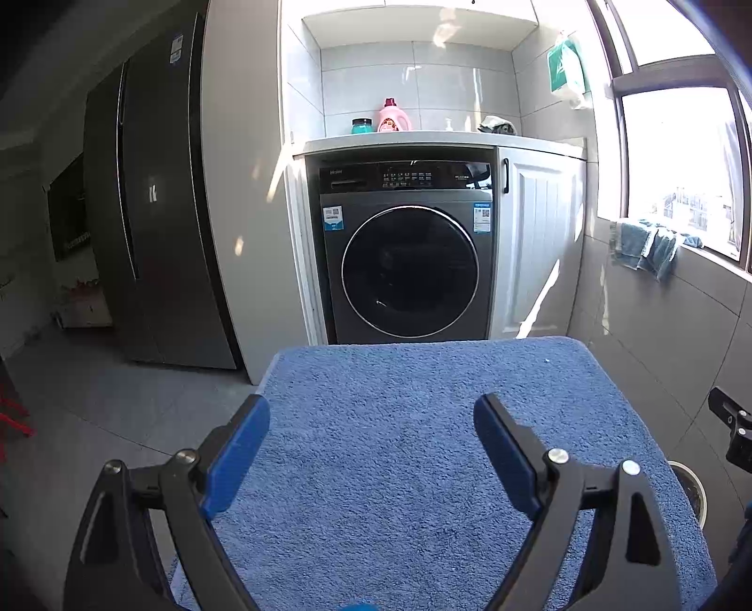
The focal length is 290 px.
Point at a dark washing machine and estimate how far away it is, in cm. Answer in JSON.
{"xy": [409, 263], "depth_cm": 95.6}
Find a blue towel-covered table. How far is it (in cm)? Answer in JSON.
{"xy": [423, 423], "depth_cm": 34.4}
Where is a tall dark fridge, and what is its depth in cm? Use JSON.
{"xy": [155, 235], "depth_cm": 95.4}
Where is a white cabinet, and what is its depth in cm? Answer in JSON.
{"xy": [536, 245], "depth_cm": 93.4}
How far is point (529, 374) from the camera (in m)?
0.401
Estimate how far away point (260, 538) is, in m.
0.205
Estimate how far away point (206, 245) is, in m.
0.959
